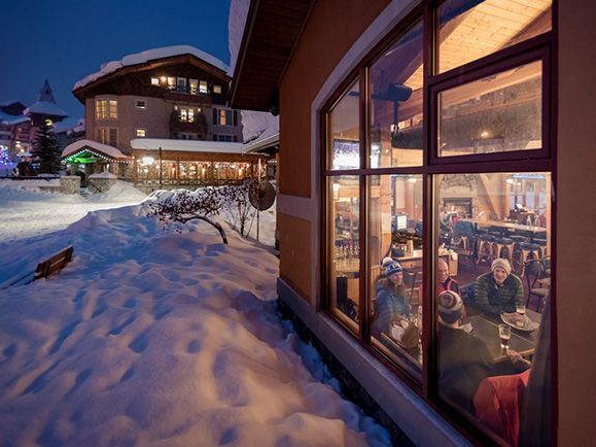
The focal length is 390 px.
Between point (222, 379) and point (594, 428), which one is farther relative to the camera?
point (222, 379)

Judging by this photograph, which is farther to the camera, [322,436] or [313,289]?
[313,289]

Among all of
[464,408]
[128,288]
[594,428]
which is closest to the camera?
[594,428]

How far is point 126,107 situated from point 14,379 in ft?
124

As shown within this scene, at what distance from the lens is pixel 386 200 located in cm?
410

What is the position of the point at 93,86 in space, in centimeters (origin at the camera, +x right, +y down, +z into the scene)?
(-1884, -1265, 3651)

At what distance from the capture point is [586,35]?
5.42 ft

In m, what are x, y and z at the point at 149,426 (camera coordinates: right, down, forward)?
(-1.17, 1.61, 3.13)

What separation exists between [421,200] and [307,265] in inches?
96.6

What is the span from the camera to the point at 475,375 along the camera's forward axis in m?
2.96

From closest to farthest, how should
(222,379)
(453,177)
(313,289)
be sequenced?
1. (453,177)
2. (222,379)
3. (313,289)

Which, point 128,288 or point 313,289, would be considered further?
point 128,288

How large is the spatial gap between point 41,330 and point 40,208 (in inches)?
839

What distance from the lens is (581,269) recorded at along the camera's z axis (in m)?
1.71

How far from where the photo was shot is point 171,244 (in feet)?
33.3

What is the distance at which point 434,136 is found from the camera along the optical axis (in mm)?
2725

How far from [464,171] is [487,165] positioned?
0.20 meters

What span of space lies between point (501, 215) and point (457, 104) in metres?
3.73

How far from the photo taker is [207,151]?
33659mm

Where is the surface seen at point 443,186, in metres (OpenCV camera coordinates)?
(1.08, -0.27, 2.91)

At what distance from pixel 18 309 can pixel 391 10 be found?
6.28 meters

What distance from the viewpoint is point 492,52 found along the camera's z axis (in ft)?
7.64

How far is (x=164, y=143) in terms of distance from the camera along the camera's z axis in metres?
33.2
